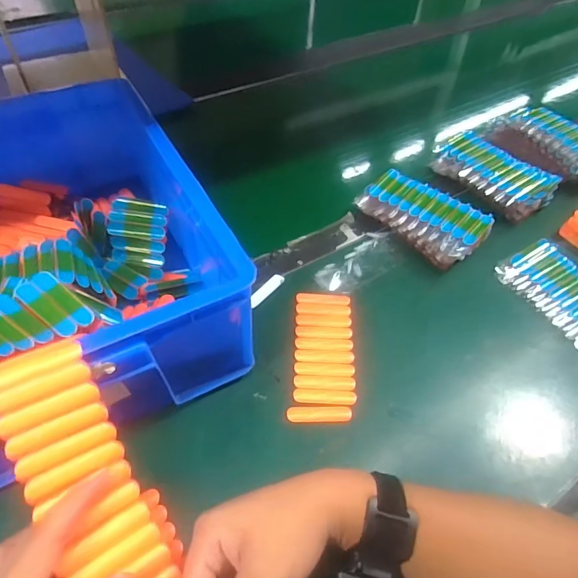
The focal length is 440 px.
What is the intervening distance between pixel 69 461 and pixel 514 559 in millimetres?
337

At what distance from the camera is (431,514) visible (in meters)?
0.394

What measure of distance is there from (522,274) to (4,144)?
0.669 meters

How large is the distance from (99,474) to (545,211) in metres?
0.621

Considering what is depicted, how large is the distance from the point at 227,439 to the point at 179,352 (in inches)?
4.34

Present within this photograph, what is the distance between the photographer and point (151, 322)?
326mm

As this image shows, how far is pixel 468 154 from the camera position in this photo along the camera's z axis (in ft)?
2.156

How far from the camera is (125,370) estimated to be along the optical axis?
0.331 meters

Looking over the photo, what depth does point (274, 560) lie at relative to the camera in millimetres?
274

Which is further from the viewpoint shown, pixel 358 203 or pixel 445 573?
pixel 358 203

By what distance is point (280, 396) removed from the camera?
0.444 metres

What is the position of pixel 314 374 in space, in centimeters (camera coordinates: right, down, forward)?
(2.7, 9.0, 46.1)

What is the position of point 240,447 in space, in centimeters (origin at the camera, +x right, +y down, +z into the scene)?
(-4.7, 15.3, 42.4)

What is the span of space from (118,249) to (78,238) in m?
0.052

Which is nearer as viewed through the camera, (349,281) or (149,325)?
(149,325)

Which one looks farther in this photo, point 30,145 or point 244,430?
point 30,145

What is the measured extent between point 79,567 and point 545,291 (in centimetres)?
53.4

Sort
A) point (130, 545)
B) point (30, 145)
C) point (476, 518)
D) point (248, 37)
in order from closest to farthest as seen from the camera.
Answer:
point (130, 545) → point (476, 518) → point (30, 145) → point (248, 37)

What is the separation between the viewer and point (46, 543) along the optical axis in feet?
0.906

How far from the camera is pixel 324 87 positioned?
167.2 cm

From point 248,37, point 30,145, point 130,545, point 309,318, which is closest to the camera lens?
point 130,545

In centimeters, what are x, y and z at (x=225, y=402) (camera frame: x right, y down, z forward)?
(-6.4, 11.4, 44.2)

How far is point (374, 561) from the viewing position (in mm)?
306
